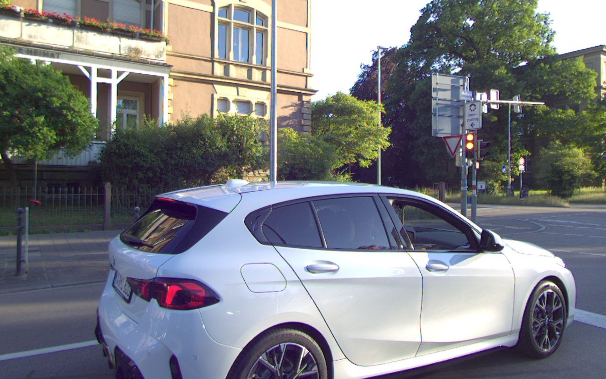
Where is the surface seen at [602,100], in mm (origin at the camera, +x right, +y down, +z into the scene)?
(27218, -7876, 40940)

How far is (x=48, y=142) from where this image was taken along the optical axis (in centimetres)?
1157

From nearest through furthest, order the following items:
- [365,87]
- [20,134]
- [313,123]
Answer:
[20,134]
[313,123]
[365,87]

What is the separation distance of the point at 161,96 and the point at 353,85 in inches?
2023

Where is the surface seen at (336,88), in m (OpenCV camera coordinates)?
(1.71, -4.97, 22.55)

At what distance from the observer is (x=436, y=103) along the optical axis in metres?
21.1

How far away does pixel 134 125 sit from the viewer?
15487 mm

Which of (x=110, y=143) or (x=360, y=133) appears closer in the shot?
(x=110, y=143)

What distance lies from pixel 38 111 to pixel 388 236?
10720mm

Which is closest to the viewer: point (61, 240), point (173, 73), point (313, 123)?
point (61, 240)

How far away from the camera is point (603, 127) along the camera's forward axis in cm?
4824

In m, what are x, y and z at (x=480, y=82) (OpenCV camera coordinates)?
(18.83, -10.94, 47.21)

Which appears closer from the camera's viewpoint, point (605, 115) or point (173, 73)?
point (173, 73)

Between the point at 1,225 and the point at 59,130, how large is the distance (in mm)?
2758

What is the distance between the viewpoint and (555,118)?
46797mm

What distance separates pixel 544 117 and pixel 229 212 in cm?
5693

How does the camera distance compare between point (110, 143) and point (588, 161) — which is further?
point (588, 161)

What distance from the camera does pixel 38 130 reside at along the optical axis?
441 inches

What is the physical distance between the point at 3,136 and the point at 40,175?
373 centimetres

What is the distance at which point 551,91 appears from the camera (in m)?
54.7

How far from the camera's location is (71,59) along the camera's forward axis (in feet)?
50.7

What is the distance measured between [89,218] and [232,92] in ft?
29.3

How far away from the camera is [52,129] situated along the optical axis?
37.8ft
